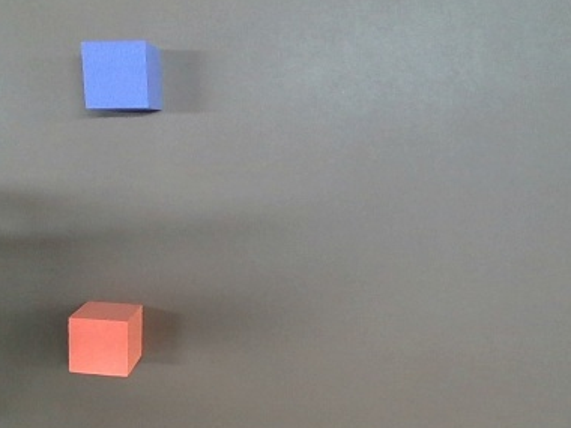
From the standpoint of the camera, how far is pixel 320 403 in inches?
25.62

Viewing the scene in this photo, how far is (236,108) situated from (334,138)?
0.343 ft

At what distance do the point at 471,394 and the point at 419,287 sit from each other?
0.139 metres

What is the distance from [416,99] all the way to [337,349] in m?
0.278

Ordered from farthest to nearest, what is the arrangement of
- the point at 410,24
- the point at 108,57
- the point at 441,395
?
the point at 441,395, the point at 410,24, the point at 108,57

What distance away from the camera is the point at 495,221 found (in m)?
0.617

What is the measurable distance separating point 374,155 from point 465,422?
0.320 m

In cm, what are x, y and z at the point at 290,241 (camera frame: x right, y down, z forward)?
(0.5, 3.0, 62.4)

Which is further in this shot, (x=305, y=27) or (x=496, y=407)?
(x=496, y=407)

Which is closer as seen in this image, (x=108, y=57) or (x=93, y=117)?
(x=108, y=57)

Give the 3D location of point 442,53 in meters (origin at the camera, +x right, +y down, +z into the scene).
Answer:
(0.155, -0.158, 0.593)

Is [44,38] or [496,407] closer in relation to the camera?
[44,38]

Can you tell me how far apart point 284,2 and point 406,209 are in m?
0.242

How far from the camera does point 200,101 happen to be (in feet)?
1.979

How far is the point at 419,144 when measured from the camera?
607mm

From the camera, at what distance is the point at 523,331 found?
0.634 meters

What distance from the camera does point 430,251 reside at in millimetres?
623

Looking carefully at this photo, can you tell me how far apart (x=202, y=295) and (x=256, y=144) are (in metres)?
0.174

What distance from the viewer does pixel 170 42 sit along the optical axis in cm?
59.5

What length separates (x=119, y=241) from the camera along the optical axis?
62.6cm

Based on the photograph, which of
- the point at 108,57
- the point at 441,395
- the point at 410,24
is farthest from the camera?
the point at 441,395

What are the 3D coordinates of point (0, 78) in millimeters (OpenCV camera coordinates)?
(-296, -141, 603)

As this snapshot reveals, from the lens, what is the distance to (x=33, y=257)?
0.630 metres
